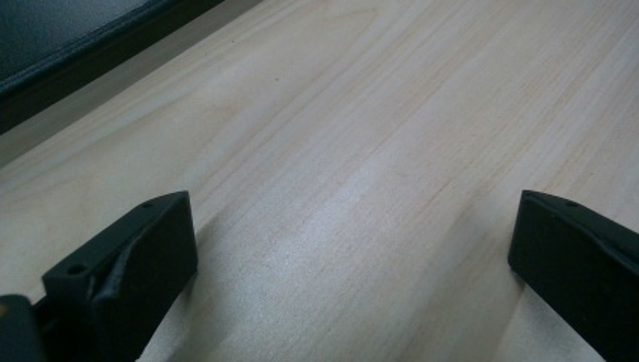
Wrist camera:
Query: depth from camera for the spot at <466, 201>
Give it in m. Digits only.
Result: 0.124
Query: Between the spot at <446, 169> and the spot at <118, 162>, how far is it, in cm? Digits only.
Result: 13.4
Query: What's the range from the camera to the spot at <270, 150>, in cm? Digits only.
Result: 13.5
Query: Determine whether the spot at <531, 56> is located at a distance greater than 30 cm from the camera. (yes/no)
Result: no
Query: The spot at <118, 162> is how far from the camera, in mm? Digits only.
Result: 134
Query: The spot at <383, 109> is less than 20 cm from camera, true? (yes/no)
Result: yes
